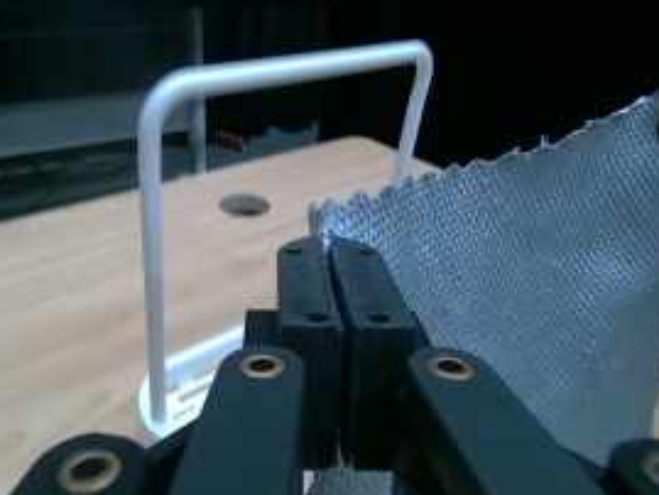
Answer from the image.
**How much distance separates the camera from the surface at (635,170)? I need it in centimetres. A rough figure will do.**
Around 22 centimetres.

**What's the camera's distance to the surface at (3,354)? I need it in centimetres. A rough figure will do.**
Around 31 centimetres.

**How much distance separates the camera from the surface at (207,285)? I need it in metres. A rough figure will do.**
Around 0.40 metres.

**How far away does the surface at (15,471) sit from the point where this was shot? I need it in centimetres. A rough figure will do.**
Around 25 centimetres.

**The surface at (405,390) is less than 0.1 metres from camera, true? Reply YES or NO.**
YES.

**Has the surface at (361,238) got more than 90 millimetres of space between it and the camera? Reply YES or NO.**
YES.

